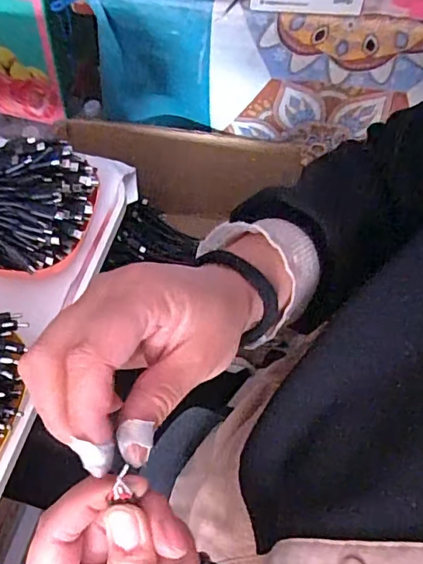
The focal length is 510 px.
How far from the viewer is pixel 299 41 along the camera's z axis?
0.658m

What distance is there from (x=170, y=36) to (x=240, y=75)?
101 millimetres

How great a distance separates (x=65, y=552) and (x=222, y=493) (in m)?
0.125

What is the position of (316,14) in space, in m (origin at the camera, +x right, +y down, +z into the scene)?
(0.110, -0.293, 0.632)

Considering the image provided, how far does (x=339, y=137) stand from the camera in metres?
0.775

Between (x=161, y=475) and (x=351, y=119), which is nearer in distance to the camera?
(x=161, y=475)

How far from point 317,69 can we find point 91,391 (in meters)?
0.602

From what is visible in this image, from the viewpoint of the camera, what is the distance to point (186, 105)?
79.0 cm

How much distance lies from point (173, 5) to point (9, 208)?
382mm

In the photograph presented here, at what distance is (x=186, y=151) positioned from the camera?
82.6cm

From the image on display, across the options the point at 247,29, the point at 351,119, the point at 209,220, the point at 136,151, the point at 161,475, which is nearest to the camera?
the point at 161,475

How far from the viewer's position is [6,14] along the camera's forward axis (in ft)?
2.632

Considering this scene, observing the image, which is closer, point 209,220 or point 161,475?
point 161,475

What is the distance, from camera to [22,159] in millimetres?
418

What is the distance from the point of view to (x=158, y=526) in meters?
0.199

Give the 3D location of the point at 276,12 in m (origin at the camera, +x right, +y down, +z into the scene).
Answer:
(0.067, -0.299, 0.634)

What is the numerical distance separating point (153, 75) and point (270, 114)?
0.173 meters

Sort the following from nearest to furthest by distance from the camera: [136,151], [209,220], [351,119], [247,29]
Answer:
[247,29] < [351,119] < [136,151] < [209,220]

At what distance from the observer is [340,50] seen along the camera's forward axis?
2.170 feet

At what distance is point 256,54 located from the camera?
68.1 cm

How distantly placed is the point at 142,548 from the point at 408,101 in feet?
2.158

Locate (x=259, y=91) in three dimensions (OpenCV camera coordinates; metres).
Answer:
(0.056, -0.245, 0.720)

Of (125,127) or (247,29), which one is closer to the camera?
(247,29)
